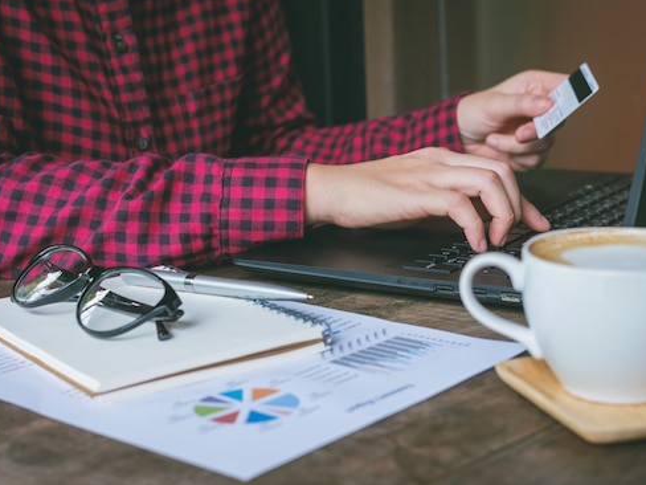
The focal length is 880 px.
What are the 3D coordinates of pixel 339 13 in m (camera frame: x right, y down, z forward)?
(0.04, -0.59, 2.26)

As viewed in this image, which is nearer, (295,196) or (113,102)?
(295,196)

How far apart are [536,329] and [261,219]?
468 mm

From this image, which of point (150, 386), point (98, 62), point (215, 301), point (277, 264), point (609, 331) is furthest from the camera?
point (98, 62)

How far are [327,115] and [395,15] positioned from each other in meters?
0.30

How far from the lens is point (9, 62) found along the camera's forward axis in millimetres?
1195

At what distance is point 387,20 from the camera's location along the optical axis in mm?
2218

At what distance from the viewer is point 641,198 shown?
68 cm

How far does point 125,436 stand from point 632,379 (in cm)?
28

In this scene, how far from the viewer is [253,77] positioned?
154cm

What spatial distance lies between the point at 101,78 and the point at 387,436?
0.93 metres

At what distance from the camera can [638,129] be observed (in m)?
2.20

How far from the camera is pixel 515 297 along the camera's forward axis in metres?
0.69

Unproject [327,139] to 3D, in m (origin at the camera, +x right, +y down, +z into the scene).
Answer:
(0.01, -0.17, 1.46)

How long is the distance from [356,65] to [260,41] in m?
0.82

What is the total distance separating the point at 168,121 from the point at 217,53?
0.15 m

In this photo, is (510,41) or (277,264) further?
(510,41)

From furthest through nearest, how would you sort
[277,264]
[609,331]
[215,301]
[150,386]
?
[277,264], [215,301], [150,386], [609,331]

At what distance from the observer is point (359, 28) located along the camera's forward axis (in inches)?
89.4

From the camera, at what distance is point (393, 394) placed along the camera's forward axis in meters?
0.54

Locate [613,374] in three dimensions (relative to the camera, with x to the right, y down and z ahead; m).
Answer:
(0.16, 0.07, 0.47)

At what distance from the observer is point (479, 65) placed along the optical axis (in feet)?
8.01

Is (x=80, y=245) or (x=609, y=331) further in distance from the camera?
(x=80, y=245)
